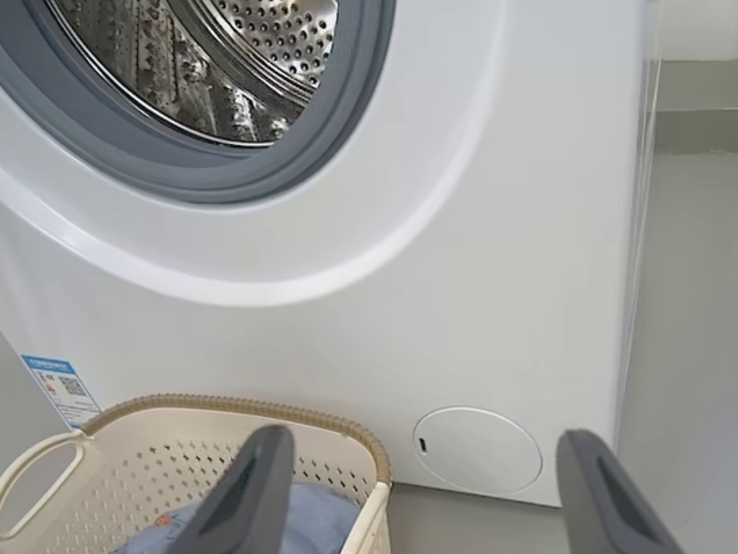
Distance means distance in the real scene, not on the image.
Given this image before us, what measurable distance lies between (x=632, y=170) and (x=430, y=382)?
0.219m

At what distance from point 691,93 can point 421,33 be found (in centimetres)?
86.9

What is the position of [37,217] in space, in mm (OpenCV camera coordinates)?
(-264, -46, 551)

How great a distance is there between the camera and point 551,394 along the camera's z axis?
462mm

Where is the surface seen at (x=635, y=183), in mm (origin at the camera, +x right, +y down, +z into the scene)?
(142, -49, 360)

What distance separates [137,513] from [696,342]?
58.3 centimetres

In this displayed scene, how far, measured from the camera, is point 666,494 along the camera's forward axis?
54.8 centimetres

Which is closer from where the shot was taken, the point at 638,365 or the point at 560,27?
the point at 560,27

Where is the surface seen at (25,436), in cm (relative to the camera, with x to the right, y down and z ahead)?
(-40.0, 18.6, 78.1)

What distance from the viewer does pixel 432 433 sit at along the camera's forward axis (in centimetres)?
53.2

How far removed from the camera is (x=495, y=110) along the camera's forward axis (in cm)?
36.1

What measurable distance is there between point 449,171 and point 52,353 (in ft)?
1.510

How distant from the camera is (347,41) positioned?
38.6 centimetres

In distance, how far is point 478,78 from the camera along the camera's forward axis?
0.371 m

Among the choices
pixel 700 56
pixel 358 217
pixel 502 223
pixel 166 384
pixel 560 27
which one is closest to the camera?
pixel 560 27

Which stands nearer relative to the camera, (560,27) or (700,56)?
(560,27)

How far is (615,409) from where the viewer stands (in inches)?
17.83

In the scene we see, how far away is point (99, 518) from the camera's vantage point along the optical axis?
55.5 centimetres

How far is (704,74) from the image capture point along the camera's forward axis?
1121 millimetres

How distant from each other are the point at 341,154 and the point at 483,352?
0.537ft

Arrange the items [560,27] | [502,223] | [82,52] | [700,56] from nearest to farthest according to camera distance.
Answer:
1. [560,27]
2. [502,223]
3. [82,52]
4. [700,56]

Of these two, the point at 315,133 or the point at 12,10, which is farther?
the point at 12,10

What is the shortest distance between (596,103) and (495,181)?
2.72 inches
